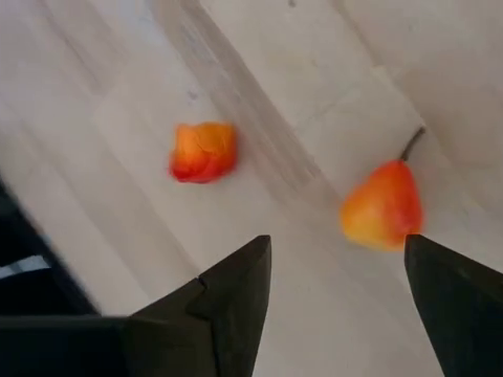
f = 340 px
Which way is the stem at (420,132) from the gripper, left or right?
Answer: It's right for the stem at (420,132).
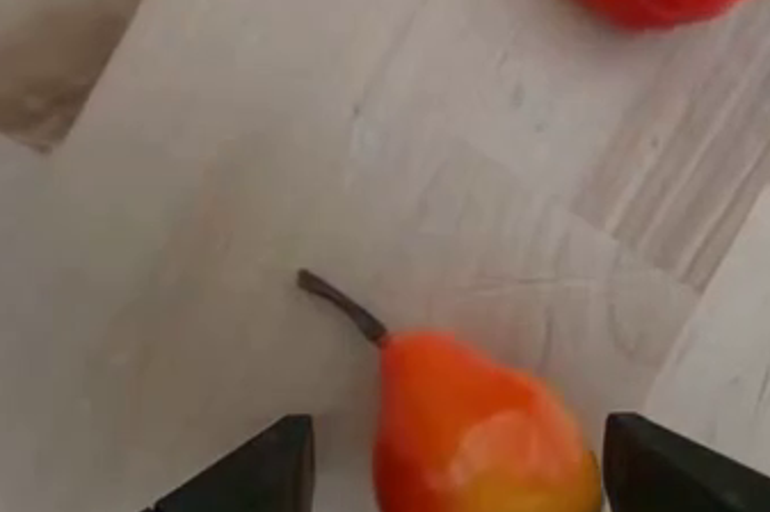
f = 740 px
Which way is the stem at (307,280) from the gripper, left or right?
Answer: It's left for the stem at (307,280).
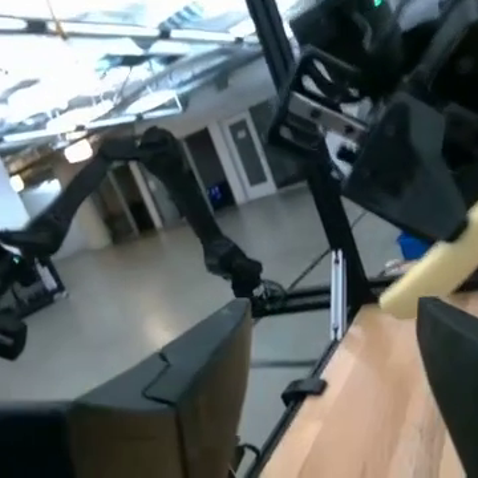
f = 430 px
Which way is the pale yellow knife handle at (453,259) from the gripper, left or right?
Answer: It's right for the pale yellow knife handle at (453,259).
